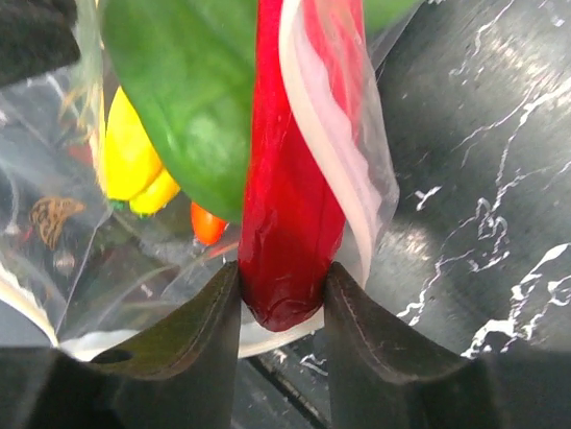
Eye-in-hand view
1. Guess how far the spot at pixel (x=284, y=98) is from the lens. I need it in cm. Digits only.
10.5
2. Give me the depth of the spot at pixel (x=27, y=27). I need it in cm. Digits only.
7.3
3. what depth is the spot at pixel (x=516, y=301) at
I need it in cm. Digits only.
23.6
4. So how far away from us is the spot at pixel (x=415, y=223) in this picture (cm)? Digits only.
24.6
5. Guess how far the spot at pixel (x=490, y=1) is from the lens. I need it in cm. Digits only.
21.1
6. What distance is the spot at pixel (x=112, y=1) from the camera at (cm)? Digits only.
13.8
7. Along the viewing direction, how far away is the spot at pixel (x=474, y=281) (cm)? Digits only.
24.1
